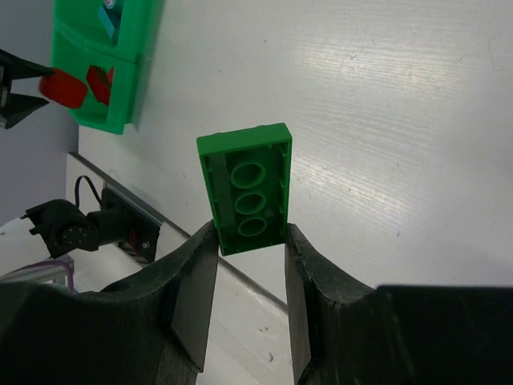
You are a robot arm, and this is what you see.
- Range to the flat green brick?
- ~11.8 cm.
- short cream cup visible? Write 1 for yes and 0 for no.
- 0
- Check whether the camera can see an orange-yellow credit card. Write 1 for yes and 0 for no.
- 0
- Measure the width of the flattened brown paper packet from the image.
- The camera can't see the flattened brown paper packet from here.
